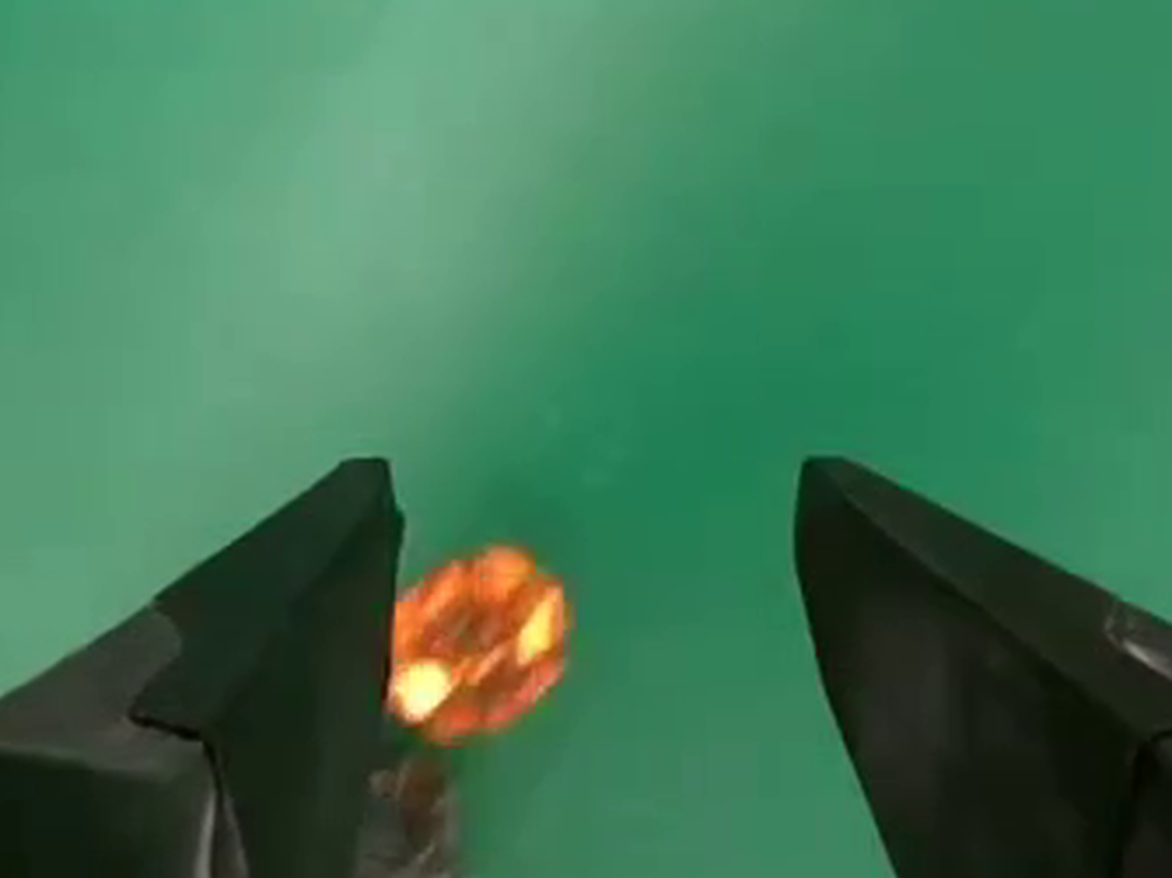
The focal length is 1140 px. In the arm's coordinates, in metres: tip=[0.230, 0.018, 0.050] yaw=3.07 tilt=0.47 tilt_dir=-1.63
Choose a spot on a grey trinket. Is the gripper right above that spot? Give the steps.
Grey trinket: pixel (397, 862)
Going straight down, the gripper lands at: (567, 500)
Gap right in the image ≈ -0.024 m
Gap up in the image ≈ -0.048 m
Image right, in the arm's axes = (cos(yaw), sin(yaw)) = (cos(3.07), sin(3.07)) = (-0.997, 0.072)
Image up, in the arm's axes = (-sin(yaw), cos(yaw)) = (-0.072, -0.997)
Move = gap right × image right + gap up × image up = -0.024 × (-0.997, 0.072) + (-0.048) × (-0.072, -0.997) = (0.027, 0.046) m
Target = tip + move = (0.230, 0.018) + (0.027, 0.046) = (0.257, 0.064) m
Distance to move = √(0.027² + 0.046²) = 0.053 m
Lined up (within 0.02 m)? 0.053 ≥ 0.02, so no
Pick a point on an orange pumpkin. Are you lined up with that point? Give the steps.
Orange pumpkin: pixel (481, 641)
Going straight down, the gripper lands at: (567, 500)
Gap right in the image ≈ -0.012 m
Gap up in the image ≈ -0.018 m
Image right, in the arm's axes = (cos(yaw), sin(yaw)) = (cos(3.07), sin(3.07)) = (-0.997, 0.072)
Image up, in the arm's axes = (-sin(yaw), cos(yaw)) = (-0.072, -0.997)
Move = gap right × image right + gap up × image up = -0.012 × (-0.997, 0.072) + (-0.018) × (-0.072, -0.997) = (0.013, 0.017) m
Target = tip + move = (0.230, 0.018) + (0.013, 0.017) = (0.243, 0.035) m
Distance to move = √(0.013² + 0.017²) = 0.021 m
Lined up (within 0.02 m)? 0.021 ≥ 0.02, so no
